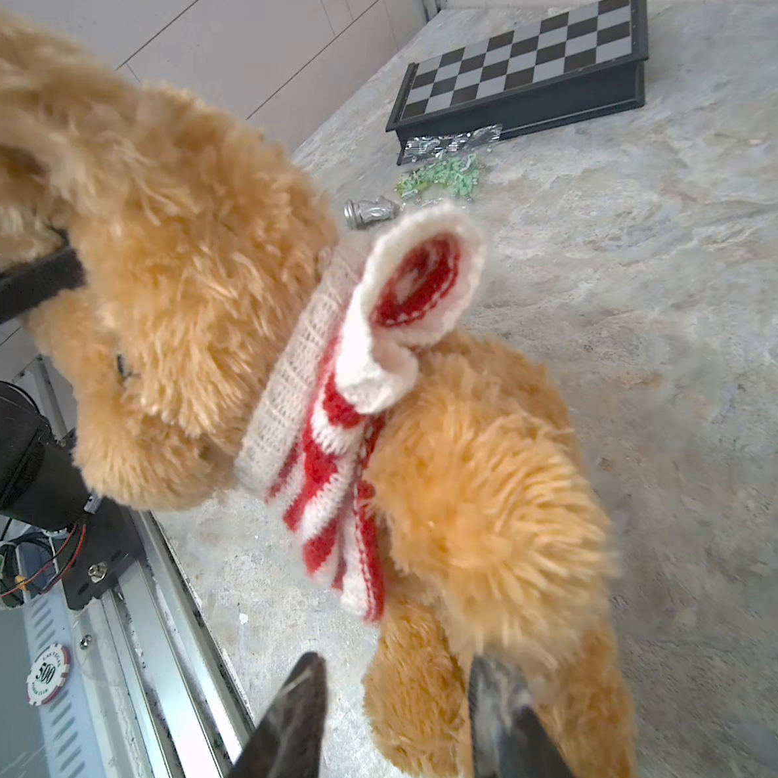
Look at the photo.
how far should the hand go to the side and up or down to be in front of the teddy bear at (265, 356)
Measure in millimeters. Left 30 mm, up 51 mm.
How far past the fingertips, in the pointing direction, is the teddy bear at (265, 356)? Measure in millimeters. About 47 mm.
